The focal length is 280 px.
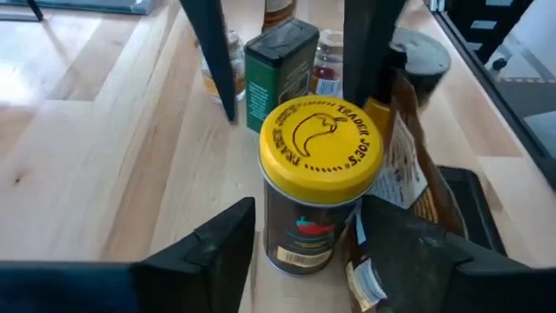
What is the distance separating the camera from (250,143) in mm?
245

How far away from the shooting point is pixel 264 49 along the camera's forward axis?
190 millimetres

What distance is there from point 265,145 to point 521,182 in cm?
25.2

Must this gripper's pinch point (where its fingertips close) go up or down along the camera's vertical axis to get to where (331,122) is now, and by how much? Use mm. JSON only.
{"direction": "up", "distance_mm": 34}

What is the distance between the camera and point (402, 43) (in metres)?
0.150

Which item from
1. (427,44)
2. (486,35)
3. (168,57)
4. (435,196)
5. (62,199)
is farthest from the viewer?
(486,35)

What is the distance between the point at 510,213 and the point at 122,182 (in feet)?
0.997

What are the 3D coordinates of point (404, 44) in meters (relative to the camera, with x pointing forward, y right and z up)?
(0.150, 0.067, 0.061)

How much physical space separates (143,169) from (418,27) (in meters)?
0.393

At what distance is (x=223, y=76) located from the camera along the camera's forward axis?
0.123 metres

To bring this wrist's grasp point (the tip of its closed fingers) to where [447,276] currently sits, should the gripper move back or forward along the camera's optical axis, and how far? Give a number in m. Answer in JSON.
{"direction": "back", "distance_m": 0.051}

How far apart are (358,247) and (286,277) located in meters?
0.057

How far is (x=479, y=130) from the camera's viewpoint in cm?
27.3

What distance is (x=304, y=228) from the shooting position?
0.119 metres

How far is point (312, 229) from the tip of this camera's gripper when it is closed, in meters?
0.015

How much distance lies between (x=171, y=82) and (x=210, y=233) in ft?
0.831

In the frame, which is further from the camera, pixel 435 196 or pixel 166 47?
pixel 166 47

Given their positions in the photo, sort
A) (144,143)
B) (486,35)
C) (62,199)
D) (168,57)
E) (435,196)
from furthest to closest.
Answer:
(486,35), (168,57), (144,143), (62,199), (435,196)

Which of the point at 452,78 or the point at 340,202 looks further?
the point at 452,78

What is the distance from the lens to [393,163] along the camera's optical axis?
0.130 m

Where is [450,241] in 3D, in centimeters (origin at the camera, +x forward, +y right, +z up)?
(6.7, 4.1, -2.0)

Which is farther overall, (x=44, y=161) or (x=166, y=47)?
(x=166, y=47)

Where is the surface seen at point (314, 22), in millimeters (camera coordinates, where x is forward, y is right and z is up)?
(377, 46, 184)

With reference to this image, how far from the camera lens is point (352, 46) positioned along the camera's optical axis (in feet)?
0.448

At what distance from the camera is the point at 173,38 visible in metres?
0.334

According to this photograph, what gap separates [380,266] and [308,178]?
3.6 cm

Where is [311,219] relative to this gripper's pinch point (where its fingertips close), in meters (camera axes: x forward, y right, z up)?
(0.002, 0.002, -0.005)
